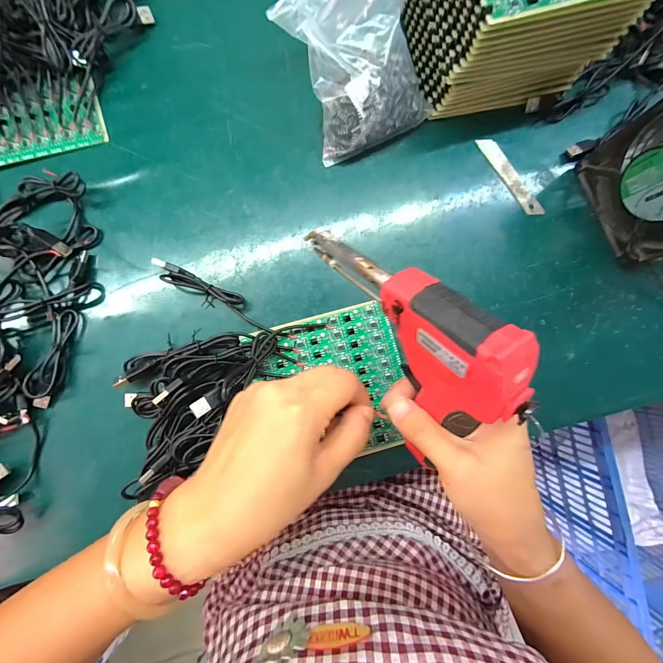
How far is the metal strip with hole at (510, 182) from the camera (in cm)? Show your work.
Endpoints: (482, 139), (537, 215)
True size ≈ 9.9 cm
Size in the image = √((537 − 482)² + (215 − 139)²) = 94 px
Focal length ≈ 320 px
Depth = focal length × true size ÷ size in the image = 320 × 9.9 ÷ 94 = 33.7 cm
